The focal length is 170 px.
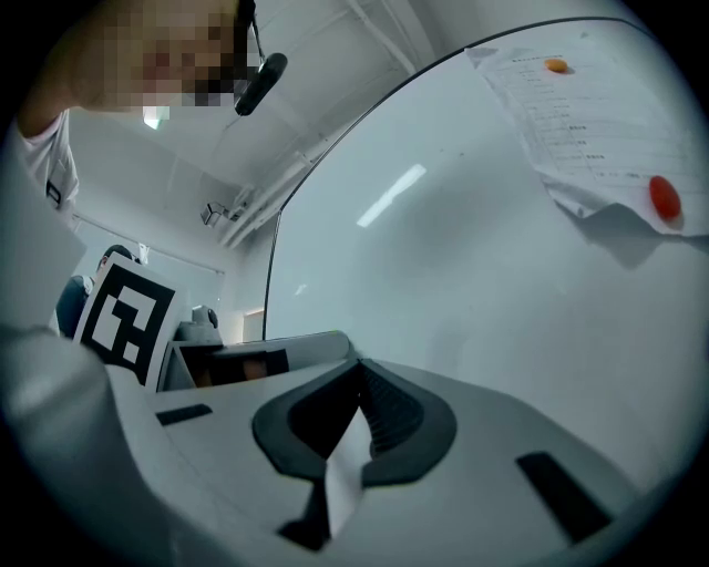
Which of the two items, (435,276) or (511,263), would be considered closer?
(511,263)

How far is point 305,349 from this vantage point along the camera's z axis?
4.57 inches

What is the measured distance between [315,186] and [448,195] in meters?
0.29

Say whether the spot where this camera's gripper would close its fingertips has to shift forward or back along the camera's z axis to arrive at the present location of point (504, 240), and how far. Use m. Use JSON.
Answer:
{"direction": "back", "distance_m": 0.022}

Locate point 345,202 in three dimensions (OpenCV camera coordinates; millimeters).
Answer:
(-17, -111, 223)

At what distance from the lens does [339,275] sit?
0.20m

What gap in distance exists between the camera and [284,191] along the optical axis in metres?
1.60

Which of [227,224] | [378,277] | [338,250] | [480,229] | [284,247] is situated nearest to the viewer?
[480,229]

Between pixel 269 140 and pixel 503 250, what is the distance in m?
2.58

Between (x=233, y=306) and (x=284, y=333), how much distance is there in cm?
273.7

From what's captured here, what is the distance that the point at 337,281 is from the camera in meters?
0.20

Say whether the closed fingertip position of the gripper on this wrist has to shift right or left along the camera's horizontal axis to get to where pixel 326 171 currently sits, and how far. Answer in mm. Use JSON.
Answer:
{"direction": "left", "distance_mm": 56}

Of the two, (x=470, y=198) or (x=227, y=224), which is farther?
(x=227, y=224)

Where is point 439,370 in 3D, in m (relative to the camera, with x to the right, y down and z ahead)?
(0.055, 0.060, 0.098)

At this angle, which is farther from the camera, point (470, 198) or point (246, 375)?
point (470, 198)

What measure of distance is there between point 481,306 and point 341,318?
13.1 cm

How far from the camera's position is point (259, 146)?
1.63 m

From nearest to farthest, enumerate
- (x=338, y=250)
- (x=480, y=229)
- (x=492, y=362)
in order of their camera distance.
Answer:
(x=492, y=362) → (x=480, y=229) → (x=338, y=250)

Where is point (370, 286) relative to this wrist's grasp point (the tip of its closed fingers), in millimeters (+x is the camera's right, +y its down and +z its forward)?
(20, -48, 52)

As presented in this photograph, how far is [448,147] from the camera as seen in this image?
4.79 inches

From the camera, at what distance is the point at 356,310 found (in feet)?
0.54

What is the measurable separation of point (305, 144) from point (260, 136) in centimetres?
59.5

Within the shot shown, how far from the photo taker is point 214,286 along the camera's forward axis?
2100mm

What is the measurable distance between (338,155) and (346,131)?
0.08 metres

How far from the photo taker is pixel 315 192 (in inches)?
12.48

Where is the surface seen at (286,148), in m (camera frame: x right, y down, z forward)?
(-0.876, -1.640, 1.668)

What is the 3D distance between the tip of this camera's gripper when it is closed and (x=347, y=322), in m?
0.07
